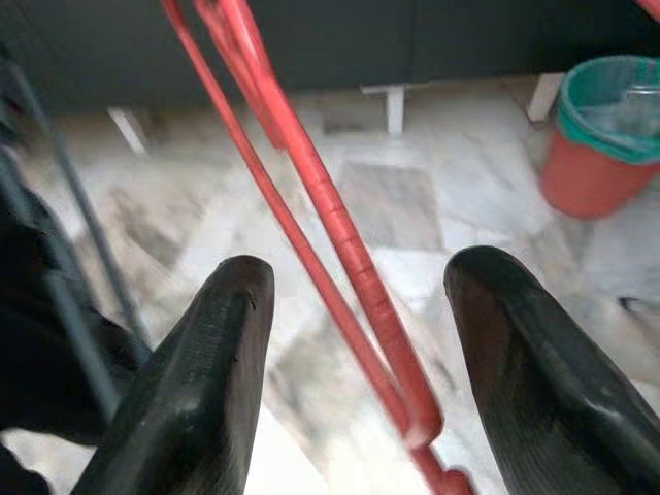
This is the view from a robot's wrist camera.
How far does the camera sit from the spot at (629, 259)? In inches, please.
34.8 in
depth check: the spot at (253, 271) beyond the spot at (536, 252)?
No
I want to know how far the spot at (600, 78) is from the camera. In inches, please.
33.6 in
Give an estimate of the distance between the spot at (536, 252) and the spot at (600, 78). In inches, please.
14.7 in
